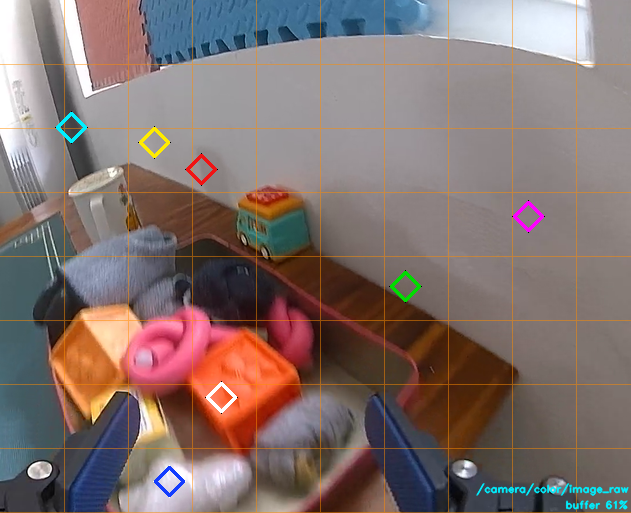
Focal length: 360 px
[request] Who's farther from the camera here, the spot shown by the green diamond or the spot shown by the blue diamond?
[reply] spot shown by the green diamond
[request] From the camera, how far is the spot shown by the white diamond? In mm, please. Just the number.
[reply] 180
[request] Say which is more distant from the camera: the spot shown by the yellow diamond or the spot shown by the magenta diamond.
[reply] spot shown by the yellow diamond
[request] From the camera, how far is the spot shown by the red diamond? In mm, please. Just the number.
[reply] 541
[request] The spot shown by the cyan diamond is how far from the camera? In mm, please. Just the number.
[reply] 1247
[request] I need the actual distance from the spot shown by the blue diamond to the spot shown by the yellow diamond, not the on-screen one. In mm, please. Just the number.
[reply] 668
